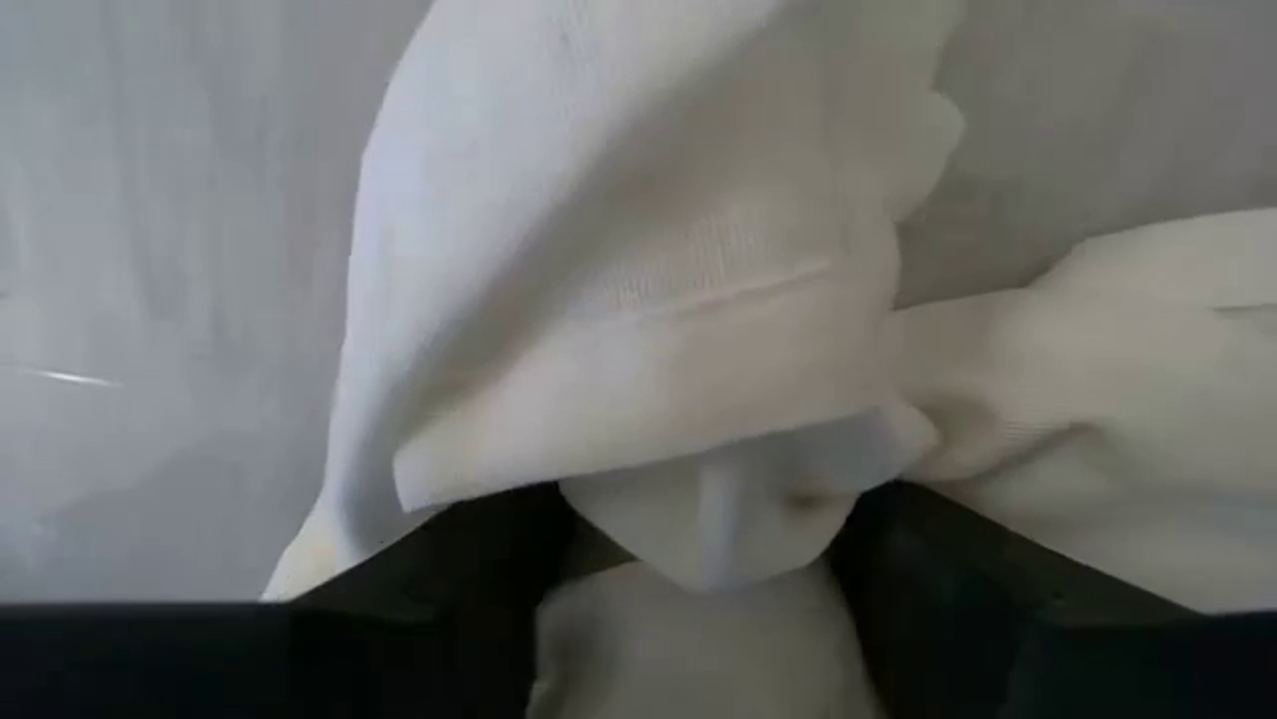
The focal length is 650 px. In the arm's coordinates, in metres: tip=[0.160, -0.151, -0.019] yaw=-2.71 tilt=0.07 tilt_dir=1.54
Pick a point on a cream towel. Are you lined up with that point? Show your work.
Cream towel: at (709, 524)
Going straight down, the gripper lands at: (702, 478)
Gap right in the picture: about -0.001 m
Gap up in the picture: about 0.014 m, after correcting for the viewing angle (in raw pixels, the point is below the landing spot)
Picture right, in the arm's axes = (cos(yaw), sin(yaw)) = (cos(-2.71), sin(-2.71)) = (-0.908, -0.418)
Picture up, in the arm's axes = (-sin(yaw), cos(yaw)) = (0.418, -0.908)
Move = gap right * picture right + gap up * picture up = -0.001 * (-0.908, -0.418) + 0.014 * (0.418, -0.908) = (0.007, -0.012) m
Goal = tip + move = (0.160, -0.151) + (0.007, -0.012) = (0.167, -0.163) m
Distance to move = sqrt(0.007^2 + (-0.012)^2) = 0.014 m
Lined up (within 0.02 m)? 0.014 < 0.02, so yes
